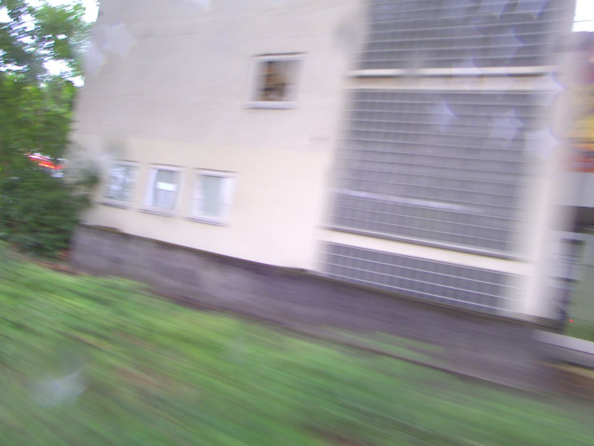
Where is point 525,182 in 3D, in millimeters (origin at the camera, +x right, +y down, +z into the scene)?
(4054, -683, 7281)

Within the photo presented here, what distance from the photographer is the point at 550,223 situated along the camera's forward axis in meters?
6.89

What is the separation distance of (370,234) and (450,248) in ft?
5.04

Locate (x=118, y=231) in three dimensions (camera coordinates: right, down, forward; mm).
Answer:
(-4199, 191, 9802)

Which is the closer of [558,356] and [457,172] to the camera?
[558,356]

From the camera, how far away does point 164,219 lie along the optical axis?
1056 centimetres

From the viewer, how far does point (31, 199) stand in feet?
36.3

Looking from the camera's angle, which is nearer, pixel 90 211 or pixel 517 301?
pixel 517 301

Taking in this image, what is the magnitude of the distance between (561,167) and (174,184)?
28.0ft

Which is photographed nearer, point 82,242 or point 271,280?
point 271,280

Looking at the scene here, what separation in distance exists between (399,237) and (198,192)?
5143 mm

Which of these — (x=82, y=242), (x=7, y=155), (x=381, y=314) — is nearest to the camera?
(x=381, y=314)

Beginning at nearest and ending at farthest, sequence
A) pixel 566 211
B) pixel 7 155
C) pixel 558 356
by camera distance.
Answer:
pixel 558 356 → pixel 566 211 → pixel 7 155

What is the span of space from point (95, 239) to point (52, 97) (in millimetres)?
9501

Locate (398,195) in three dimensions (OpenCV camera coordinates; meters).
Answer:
(2.05, -0.52, 8.25)

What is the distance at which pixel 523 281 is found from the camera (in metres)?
6.95

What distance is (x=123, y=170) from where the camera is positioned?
38.4ft

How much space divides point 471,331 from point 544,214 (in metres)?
2.86

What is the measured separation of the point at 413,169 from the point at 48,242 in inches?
359

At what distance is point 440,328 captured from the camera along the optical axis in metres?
5.63

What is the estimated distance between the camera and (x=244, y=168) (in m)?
9.67

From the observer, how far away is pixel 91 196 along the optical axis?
11839 mm

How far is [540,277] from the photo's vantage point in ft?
22.5
